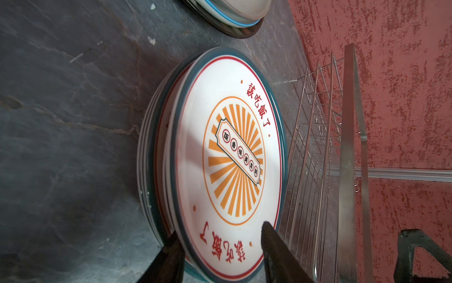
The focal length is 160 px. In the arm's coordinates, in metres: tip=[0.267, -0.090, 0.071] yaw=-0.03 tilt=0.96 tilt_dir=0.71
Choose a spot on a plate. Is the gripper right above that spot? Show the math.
Plate: at (225, 165)
Spot straight below the gripper: (198, 222)
Error right in the image ~ 0.037 m
Error up in the image ~ 0.035 m
Image right, in the arm's axes = (cos(yaw), sin(yaw)) = (cos(-0.03), sin(-0.03)) = (1.000, -0.030)
Image up, in the arm's axes = (-sin(yaw), cos(yaw)) = (0.030, 1.000)
Move = error right * image right + error up * image up = 0.037 * (1.000, -0.030) + 0.035 * (0.030, 1.000) = (0.038, 0.034) m
New position = tip + move = (0.267, -0.090) + (0.038, 0.034) = (0.305, -0.056) m
Distance to move = sqrt(0.038**2 + 0.034**2) = 0.051 m
Lined up (within 0.02 m)? 0.051 >= 0.02, so no
